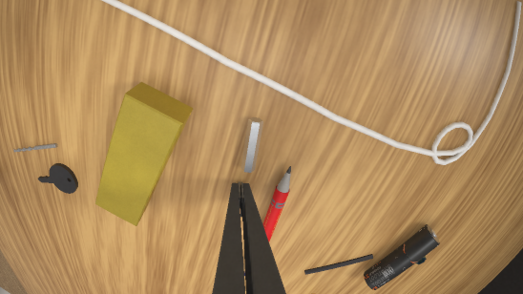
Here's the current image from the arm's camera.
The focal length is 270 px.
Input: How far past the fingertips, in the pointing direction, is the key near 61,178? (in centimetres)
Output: around 1.7 centimetres
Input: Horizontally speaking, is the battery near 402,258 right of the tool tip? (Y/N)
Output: Y
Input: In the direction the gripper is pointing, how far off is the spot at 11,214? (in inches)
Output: around 1.6 inches
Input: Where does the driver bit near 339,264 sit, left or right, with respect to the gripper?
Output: right
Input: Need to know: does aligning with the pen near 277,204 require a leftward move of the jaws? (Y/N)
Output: N
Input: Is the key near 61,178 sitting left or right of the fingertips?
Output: left
